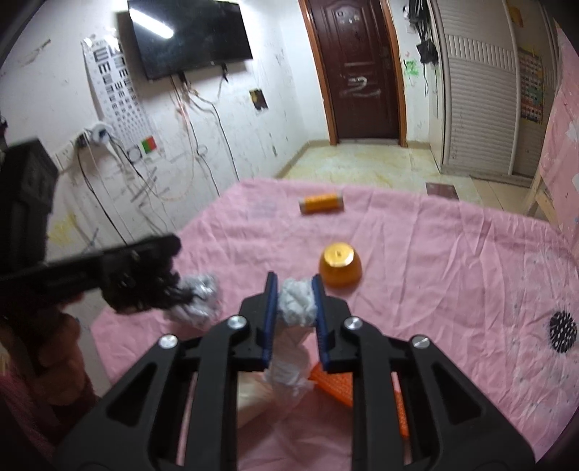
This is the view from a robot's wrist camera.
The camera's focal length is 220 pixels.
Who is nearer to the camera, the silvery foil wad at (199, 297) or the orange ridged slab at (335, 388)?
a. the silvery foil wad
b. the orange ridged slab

b. the orange ridged slab

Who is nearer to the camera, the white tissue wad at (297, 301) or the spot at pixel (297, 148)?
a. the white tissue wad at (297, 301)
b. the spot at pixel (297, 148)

a. the white tissue wad at (297, 301)

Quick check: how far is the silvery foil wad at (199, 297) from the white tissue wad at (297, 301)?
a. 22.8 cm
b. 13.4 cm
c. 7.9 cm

b. 13.4 cm

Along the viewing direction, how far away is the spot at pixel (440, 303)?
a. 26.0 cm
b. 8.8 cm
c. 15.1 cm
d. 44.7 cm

c. 15.1 cm

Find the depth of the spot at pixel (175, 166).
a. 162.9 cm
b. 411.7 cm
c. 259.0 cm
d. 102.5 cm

d. 102.5 cm

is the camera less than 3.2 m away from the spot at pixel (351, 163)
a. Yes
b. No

a. Yes

